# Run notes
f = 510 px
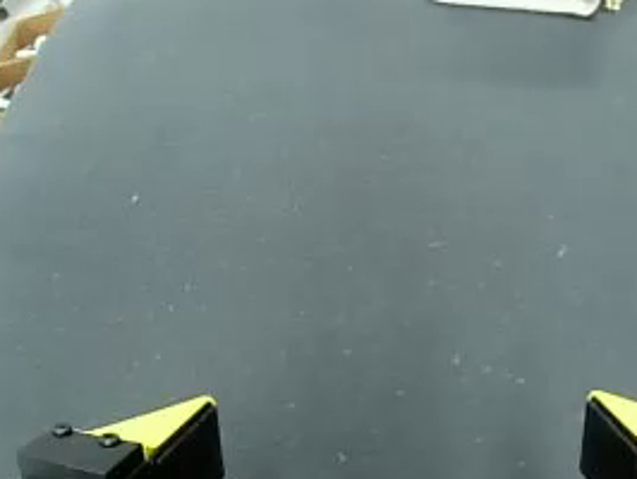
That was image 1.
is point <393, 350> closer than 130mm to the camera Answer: No.
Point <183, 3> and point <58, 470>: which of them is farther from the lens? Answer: Point <183, 3>.
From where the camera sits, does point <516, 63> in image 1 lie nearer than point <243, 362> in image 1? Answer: No.
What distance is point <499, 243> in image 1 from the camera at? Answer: 231mm.
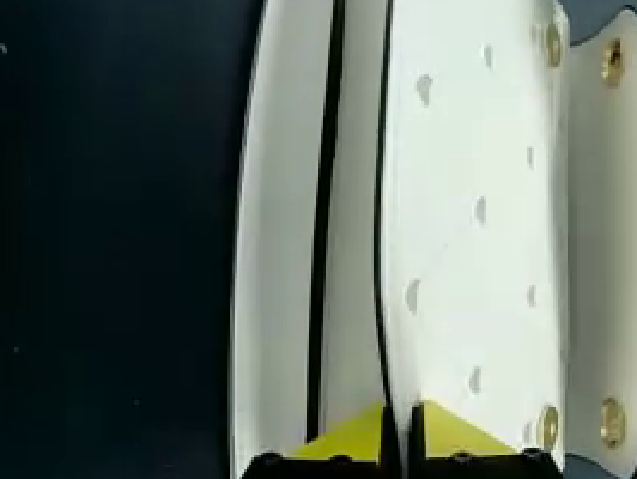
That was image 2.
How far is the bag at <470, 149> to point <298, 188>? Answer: 51mm.
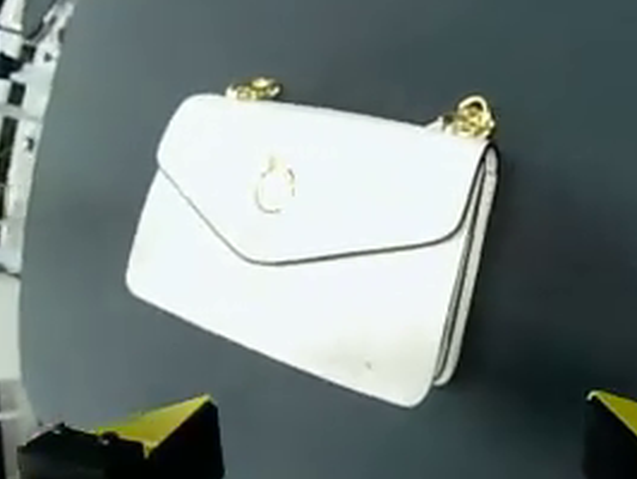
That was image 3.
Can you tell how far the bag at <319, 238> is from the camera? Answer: 246mm.
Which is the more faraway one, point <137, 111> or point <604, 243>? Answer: Point <137, 111>.
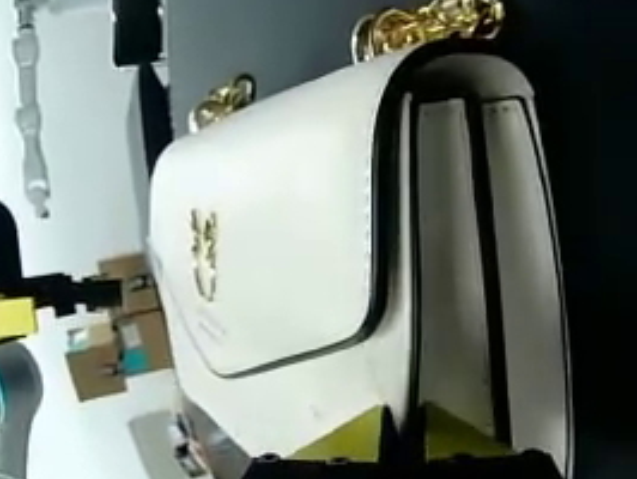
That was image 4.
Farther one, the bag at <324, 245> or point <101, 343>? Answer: Point <101, 343>.
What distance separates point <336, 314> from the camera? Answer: 111mm.
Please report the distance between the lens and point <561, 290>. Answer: 111mm.
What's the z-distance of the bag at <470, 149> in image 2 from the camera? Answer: 125mm.
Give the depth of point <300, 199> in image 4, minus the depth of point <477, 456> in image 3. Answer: -141mm.
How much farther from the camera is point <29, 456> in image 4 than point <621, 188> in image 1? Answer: 2268mm.
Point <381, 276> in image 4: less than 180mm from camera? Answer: Yes.
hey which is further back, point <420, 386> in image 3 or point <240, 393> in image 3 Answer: Point <240, 393> in image 3.
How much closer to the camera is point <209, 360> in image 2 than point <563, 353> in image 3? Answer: 94mm.
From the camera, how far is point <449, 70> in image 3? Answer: 286mm.
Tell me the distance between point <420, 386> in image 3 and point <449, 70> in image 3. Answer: 184mm.
